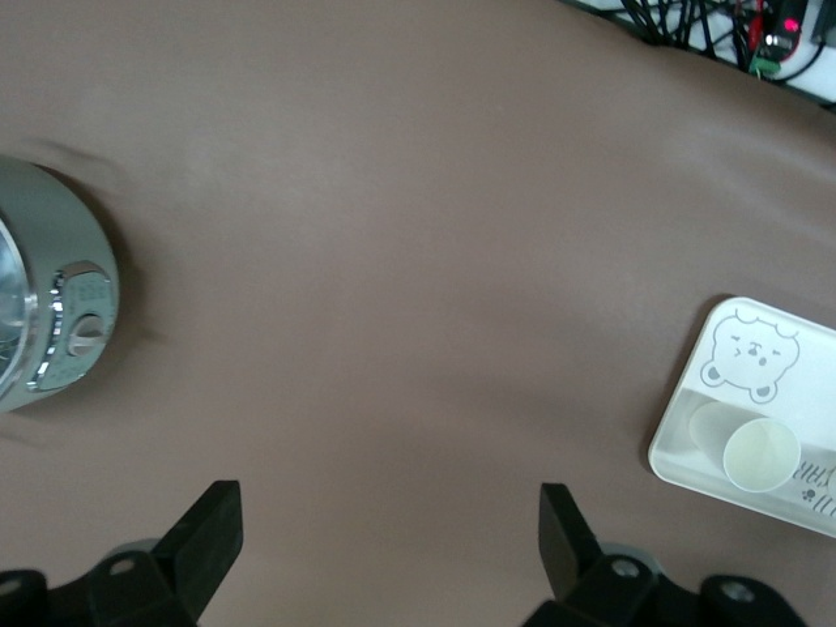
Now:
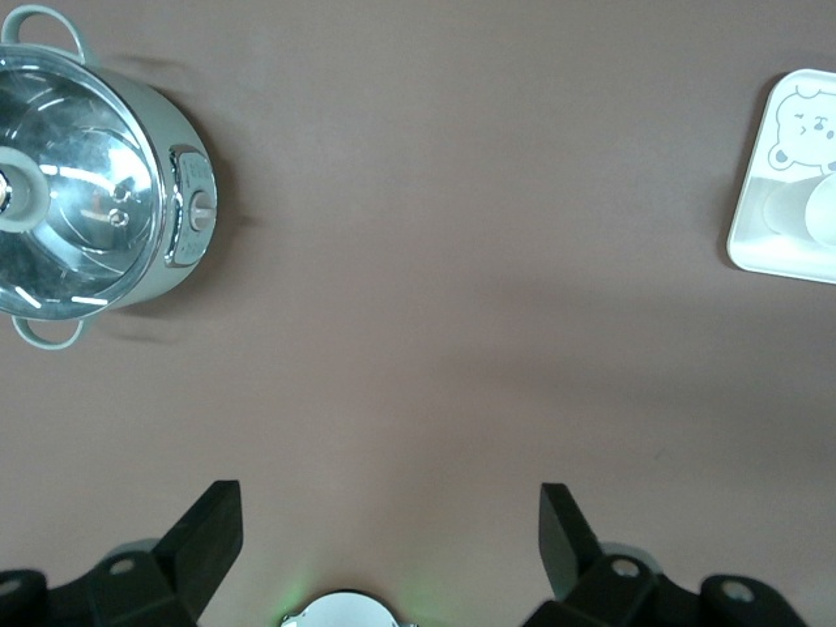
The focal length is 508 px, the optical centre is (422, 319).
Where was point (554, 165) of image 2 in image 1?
[486, 339]
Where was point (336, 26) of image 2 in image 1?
[282, 158]
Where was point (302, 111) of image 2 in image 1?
[231, 235]
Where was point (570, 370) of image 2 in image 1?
[469, 547]
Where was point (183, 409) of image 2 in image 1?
[39, 518]
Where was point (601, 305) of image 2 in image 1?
[512, 486]
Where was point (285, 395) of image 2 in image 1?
[159, 521]
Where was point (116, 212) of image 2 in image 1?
out of view
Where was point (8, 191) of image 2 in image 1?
out of view
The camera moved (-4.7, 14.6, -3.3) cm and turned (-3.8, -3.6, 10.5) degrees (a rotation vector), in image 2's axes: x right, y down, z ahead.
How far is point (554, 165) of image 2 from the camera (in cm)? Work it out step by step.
Same point in image 1: (486, 339)
Lens distortion: small
With the camera's turn undone = (486, 339) rotated by (3.8, 3.6, -10.5) degrees = (518, 290)
Disparity in y = 290 - 165 = 125 px
Pixels from centre = 290 - 319 = -29 px
Depth = (focal length × move down - pixels from centre × move ahead) / disparity = (508 × 14.6 - (-29) × (-3.3)) / 125 = (7416.8 - 95.7) / 125 = 7321.1 / 125 = 58.6 cm
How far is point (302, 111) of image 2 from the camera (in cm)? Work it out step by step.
Same point in image 1: (231, 235)
Lens distortion: small
With the camera's turn undone = (231, 235) rotated by (3.8, 3.6, -10.5) degrees = (250, 236)
Disparity in y = 236 - 111 = 125 px
Pixels from centre = 236 - 319 = -83 px
Depth = (focal length × move down - pixels from centre × move ahead) / disparity = (508 × 14.6 - (-83) × (-3.3)) / 125 = (7416.8 - 273.9) / 125 = 7142.9 / 125 = 57.1 cm
